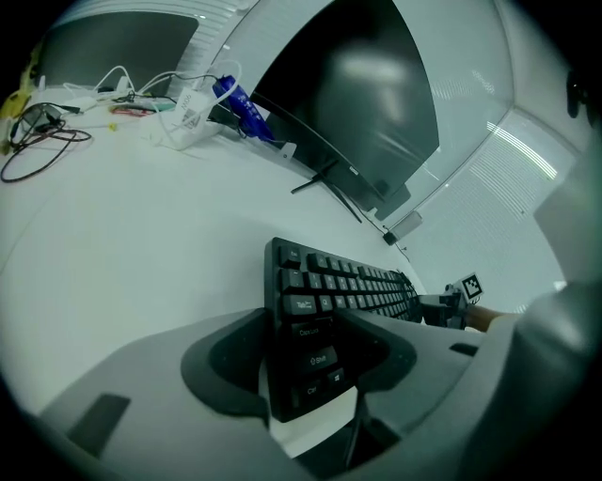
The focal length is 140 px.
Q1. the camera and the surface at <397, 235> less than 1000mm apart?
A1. Yes.

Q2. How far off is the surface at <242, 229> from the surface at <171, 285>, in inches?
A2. 4in.

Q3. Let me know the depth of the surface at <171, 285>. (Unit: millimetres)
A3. 79mm.

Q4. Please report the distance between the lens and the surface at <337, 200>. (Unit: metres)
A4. 0.48m.

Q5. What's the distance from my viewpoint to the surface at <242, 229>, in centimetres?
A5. 15cm.

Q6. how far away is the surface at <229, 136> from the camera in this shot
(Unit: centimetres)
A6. 28cm.

